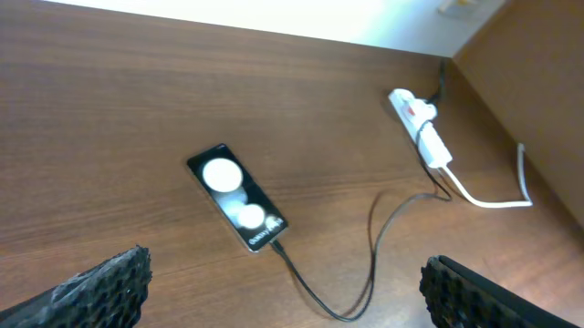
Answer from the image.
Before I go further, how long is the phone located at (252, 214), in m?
Best guess, 0.164 m.
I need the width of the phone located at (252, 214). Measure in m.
Approximately 0.066 m.
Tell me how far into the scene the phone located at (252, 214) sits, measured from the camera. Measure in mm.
Estimated at 417 mm.
